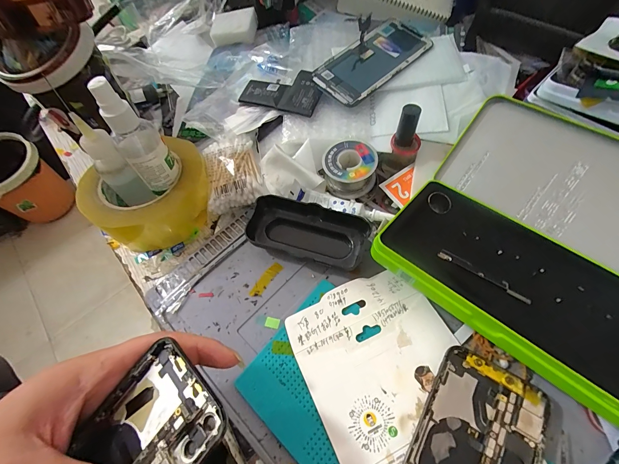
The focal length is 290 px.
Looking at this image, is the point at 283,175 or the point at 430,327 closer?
the point at 430,327

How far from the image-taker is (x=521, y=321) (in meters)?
0.199

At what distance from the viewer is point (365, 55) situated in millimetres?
343

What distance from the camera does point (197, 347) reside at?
183 mm

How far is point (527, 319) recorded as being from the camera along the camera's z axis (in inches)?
7.91

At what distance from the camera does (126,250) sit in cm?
30.1

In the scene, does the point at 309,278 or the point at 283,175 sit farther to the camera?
the point at 283,175

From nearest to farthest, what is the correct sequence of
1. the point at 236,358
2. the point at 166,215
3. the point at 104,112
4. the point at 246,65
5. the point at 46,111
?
1. the point at 236,358
2. the point at 104,112
3. the point at 166,215
4. the point at 46,111
5. the point at 246,65

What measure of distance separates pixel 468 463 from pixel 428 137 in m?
0.270

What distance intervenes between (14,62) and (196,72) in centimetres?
18.2

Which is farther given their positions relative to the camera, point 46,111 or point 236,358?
point 46,111

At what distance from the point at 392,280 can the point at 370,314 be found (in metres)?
0.038

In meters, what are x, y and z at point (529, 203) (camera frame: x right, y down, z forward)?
(0.195, -0.025, 0.260)

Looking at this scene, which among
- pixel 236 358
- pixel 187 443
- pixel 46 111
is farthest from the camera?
pixel 46 111

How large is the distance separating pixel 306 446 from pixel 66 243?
4.564 feet

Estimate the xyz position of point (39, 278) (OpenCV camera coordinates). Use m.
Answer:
(-1.042, 0.181, 1.135)

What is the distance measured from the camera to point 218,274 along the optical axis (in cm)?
27.3

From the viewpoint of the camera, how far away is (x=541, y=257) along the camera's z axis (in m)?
0.235

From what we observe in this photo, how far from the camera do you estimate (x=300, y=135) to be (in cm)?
31.7

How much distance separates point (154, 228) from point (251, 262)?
105 millimetres

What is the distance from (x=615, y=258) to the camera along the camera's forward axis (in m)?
0.234

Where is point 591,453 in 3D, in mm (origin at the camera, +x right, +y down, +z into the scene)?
(186, 146, 194)

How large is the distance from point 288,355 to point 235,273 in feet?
0.296
